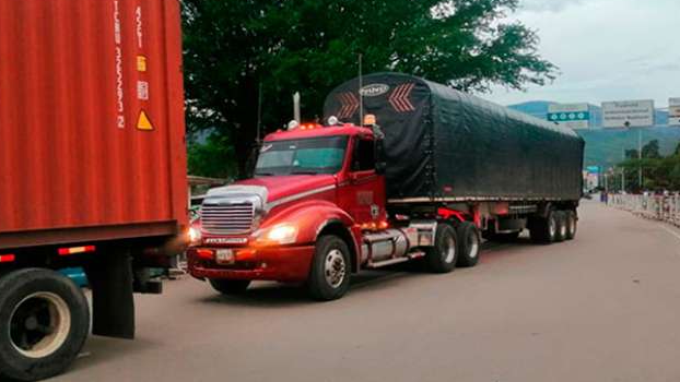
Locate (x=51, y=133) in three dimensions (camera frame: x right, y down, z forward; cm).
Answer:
(-244, -49, 606)

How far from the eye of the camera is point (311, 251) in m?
9.60

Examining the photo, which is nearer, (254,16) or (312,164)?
(312,164)

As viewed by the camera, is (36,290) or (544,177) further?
(544,177)

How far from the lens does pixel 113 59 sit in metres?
6.57

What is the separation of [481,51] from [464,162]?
1564cm

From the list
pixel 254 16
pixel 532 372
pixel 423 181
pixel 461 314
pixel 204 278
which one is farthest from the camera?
pixel 254 16

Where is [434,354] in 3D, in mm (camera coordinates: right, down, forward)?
(870, 1503, 6487)

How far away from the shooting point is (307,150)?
11.3 m

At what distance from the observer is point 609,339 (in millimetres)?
6937

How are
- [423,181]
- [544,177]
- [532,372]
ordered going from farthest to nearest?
[544,177]
[423,181]
[532,372]

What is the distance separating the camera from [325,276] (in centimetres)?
978

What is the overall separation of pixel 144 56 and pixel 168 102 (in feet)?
1.62

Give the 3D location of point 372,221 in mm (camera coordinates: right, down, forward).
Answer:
(539, 502, 11808)

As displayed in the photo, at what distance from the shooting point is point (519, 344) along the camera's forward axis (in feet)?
22.4

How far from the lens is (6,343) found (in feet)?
18.8

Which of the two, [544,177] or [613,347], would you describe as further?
[544,177]

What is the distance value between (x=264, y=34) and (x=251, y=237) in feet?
51.9

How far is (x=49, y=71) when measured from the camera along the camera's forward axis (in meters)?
6.08

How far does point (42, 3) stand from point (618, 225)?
2889cm

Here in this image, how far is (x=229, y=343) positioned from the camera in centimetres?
720

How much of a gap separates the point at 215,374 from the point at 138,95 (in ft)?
8.99

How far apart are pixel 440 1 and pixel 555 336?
22.0 metres
